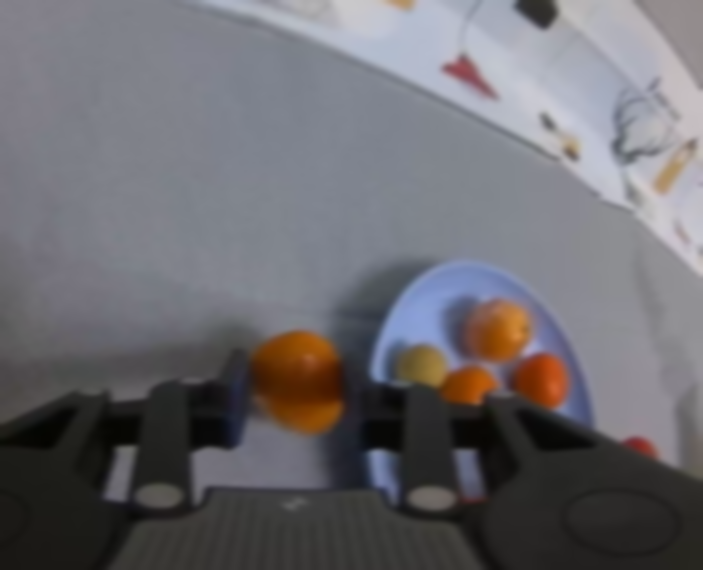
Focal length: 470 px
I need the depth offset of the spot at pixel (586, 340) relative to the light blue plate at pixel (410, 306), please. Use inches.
4.8 inches
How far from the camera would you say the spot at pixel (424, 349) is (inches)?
9.1 inches
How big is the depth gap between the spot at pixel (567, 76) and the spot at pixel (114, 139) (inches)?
11.9 inches
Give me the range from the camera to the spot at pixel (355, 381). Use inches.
4.9 inches
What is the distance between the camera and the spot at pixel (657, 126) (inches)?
22.9 inches
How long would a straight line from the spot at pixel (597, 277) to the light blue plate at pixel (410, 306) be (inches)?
11.1 inches
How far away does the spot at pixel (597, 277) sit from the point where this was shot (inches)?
16.9 inches
